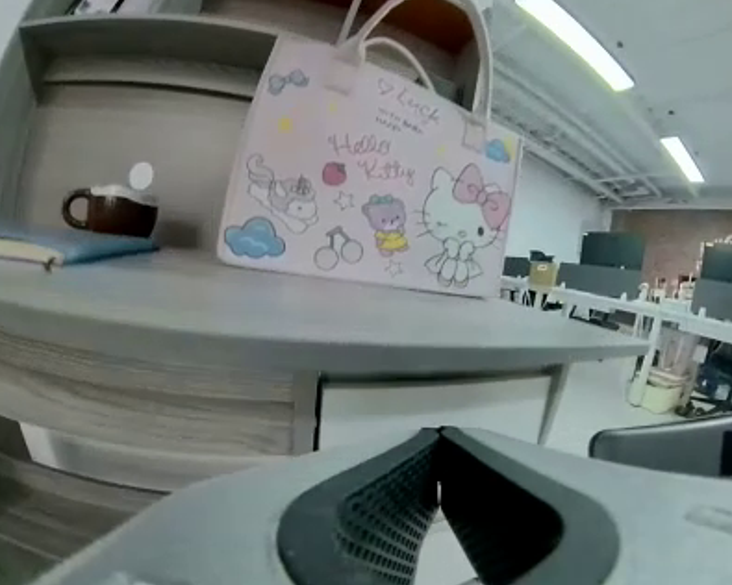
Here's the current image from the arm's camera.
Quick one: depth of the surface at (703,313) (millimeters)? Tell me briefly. 970 millimeters from the camera.
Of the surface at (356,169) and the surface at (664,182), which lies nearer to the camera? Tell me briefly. The surface at (356,169), I think.
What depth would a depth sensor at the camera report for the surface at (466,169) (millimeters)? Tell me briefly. That's 326 millimeters.
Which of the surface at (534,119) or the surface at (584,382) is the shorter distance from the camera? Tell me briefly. That would be the surface at (584,382).
